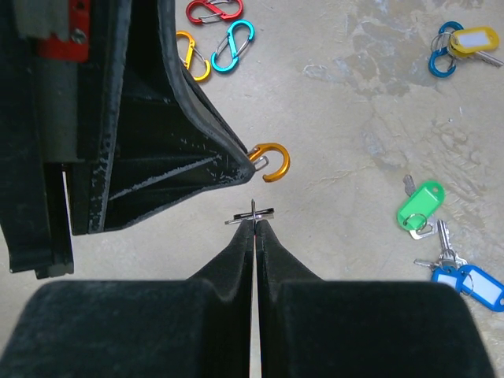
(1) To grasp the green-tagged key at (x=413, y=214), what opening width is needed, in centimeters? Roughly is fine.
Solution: Approx. 2 centimeters.
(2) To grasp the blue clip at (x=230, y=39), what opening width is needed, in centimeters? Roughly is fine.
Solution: Approx. 2 centimeters.
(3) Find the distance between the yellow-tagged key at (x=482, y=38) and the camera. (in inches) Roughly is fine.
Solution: Approx. 10 inches.
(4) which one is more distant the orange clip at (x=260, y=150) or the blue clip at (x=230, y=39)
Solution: The blue clip.
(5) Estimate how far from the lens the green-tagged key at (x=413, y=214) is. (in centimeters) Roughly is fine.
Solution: Approx. 25 centimeters.
